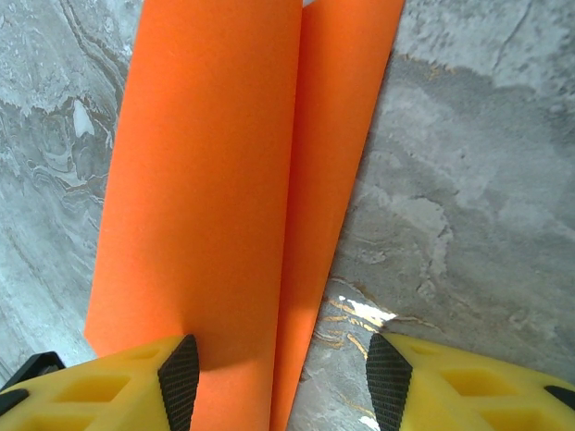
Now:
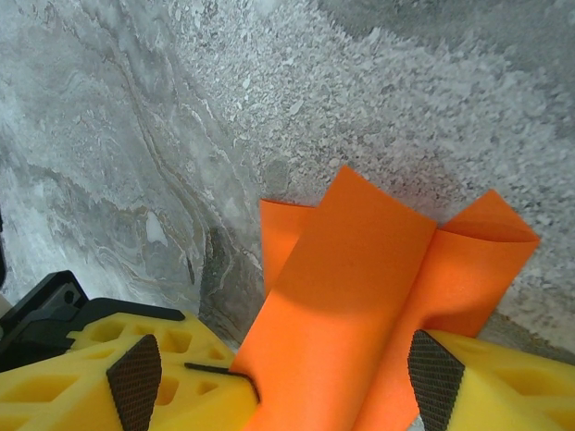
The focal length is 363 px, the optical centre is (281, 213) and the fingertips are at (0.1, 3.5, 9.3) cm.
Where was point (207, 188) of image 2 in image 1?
[126, 43]
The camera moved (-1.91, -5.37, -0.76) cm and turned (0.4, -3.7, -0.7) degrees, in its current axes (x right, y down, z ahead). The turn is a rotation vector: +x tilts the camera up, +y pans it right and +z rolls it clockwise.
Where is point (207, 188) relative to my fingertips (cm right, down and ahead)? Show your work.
Same point in image 1: (126, 43)
Lens distortion: small
Corrected for the turn = (126, 43) rotated by (-0.4, 3.7, 0.7) degrees = (155, 49)
Shift in y = 49 - 188 = -139 px
Pixels from centre = 49 - 213 = -164 px
Depth = (focal length * move down - pixels from centre * move ahead) / shift = (363 * (-5.37) - (-164) * (-0.76)) / (-139) = (-1949.31 - 124.64) / (-139) = -2073.95 / (-139) = 14.9 cm
Right of the camera = (x - centre x) * depth / focal length = (207 - 281) * 14.9 / 363 = -3.0 cm
Down from the camera = (y - centre y) * depth / focal length = (188 - 213) * 14.9 / 363 = -1.0 cm
Offset = (right, down, depth) - fingertips = (-3.0, -1.0, 14.9) - (0.1, 3.5, 9.3) = (-3.1, -4.5, 5.6) cm
Between the fingers? no
